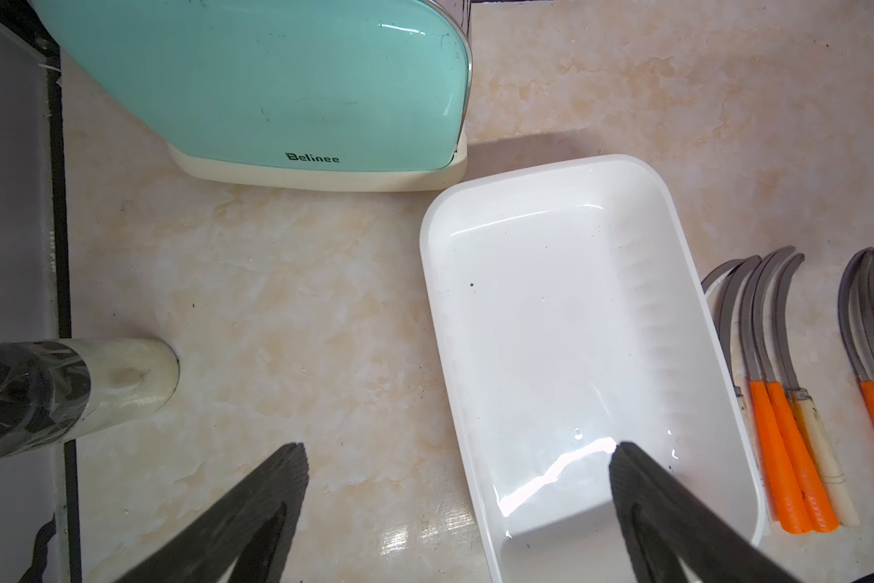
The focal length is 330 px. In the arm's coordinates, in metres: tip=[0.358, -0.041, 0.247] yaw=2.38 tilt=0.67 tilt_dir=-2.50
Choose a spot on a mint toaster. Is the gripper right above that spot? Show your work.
Mint toaster: pixel (267, 81)
Spot straight below the gripper: (424, 379)
Error right in the picture ~ -0.103 m
Error up in the picture ~ 0.179 m
Picture right, in the arm's axes = (cos(yaw), sin(yaw)) = (cos(2.38), sin(2.38)) = (-0.724, 0.690)
Picture up, in the arm's axes = (-sin(yaw), cos(yaw)) = (-0.690, -0.724)
Move = error right * picture right + error up * picture up = -0.103 * (-0.724, 0.690) + 0.179 * (-0.690, -0.724) = (-0.049, -0.201) m
Goal = tip + move = (0.358, -0.041) + (-0.049, -0.201) = (0.309, -0.242) m
Distance to move = sqrt((-0.049)**2 + (-0.201)**2) = 0.207 m
Lined up (within 0.02 m)? 0.207 >= 0.02, so no
